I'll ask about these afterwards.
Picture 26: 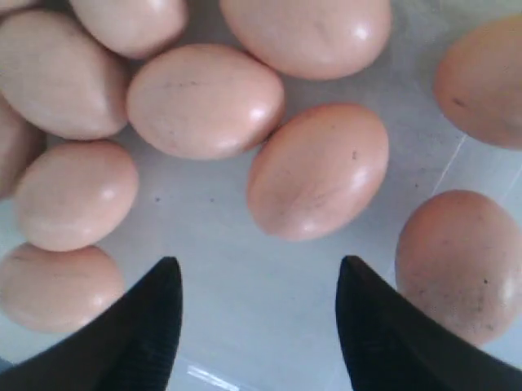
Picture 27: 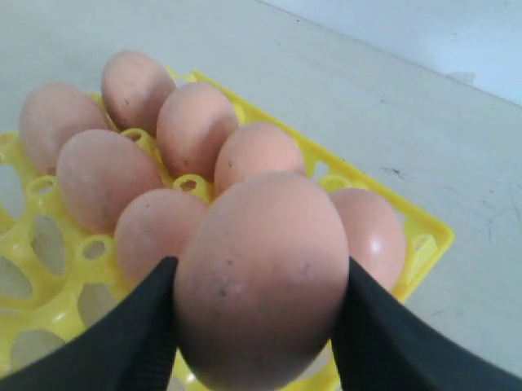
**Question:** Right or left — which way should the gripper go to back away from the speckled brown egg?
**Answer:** right

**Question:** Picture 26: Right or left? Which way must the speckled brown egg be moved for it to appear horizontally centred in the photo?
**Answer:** right

